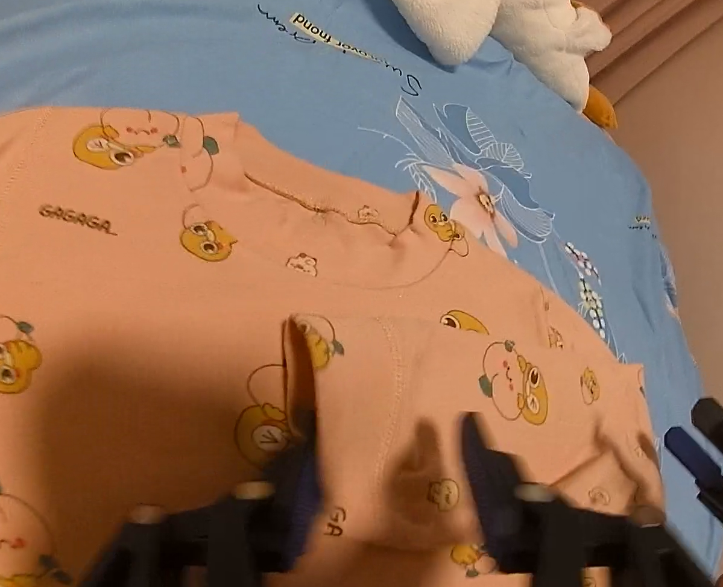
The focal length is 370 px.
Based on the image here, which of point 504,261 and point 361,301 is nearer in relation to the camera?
point 361,301

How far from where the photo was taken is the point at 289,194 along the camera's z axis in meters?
0.159

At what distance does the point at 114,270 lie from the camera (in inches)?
4.03

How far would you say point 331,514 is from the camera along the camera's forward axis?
0.099 m

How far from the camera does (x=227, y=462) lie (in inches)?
3.70

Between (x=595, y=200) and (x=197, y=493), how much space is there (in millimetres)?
507

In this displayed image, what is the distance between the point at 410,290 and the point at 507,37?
46.0 centimetres

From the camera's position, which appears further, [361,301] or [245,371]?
[361,301]

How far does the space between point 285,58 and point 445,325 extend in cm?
21.9

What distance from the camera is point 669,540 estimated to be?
43 mm

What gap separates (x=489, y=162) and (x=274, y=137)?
200mm

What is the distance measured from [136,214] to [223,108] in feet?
0.285

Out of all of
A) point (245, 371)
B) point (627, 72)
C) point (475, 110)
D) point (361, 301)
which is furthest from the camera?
point (627, 72)

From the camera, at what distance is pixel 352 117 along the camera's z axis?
0.227m

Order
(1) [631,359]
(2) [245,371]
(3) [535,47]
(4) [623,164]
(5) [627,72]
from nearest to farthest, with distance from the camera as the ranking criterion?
(2) [245,371]
(1) [631,359]
(3) [535,47]
(4) [623,164]
(5) [627,72]

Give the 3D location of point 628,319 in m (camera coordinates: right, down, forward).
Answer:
(0.289, 0.022, 0.327)

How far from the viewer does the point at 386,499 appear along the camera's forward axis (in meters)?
0.109

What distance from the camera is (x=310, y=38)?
26.2 centimetres

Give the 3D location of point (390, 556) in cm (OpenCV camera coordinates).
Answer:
(0.7, 8.6, 9.9)

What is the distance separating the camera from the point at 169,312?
0.349 ft

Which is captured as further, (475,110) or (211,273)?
(475,110)

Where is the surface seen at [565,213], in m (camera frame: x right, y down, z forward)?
(0.208, -0.088, 0.336)

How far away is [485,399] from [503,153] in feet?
0.870
